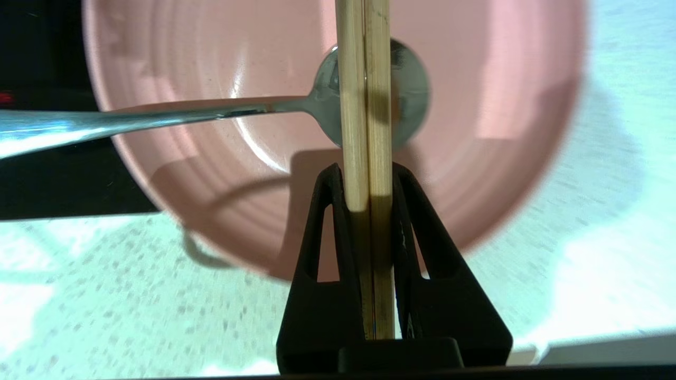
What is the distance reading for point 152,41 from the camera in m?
0.132

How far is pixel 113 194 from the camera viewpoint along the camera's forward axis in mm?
151

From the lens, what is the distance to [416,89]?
16.0 centimetres

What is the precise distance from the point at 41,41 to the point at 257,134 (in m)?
0.095

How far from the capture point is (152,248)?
160mm

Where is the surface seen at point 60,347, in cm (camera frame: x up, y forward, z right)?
(-7.4, 16.7, -13.7)

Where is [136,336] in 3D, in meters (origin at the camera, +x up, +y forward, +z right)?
(-0.069, 0.167, -0.100)

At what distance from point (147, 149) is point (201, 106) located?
0.028 meters

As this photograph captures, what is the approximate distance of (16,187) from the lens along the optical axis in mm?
148

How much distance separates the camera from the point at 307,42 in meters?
0.152

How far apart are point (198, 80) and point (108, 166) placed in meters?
0.055

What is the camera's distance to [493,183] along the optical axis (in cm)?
15.2

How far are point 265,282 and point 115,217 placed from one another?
76mm

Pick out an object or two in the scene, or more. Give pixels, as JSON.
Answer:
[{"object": "chopsticks", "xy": [364, 106]}]

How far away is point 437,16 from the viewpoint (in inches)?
6.04
